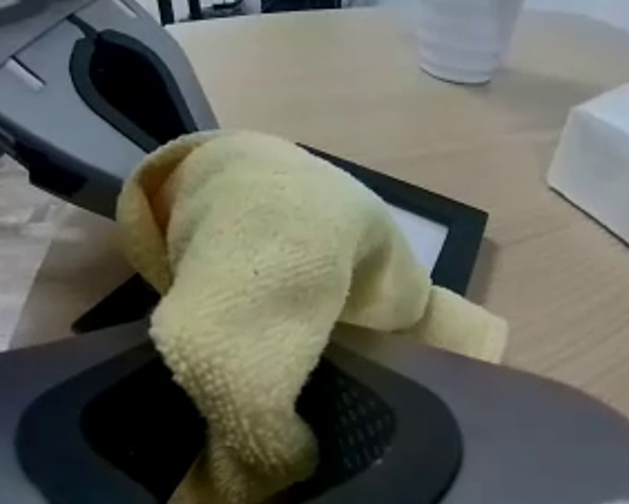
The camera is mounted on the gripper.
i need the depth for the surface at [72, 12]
8.1 cm
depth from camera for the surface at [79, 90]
8.5 cm
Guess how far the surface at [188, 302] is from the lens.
7.1 cm
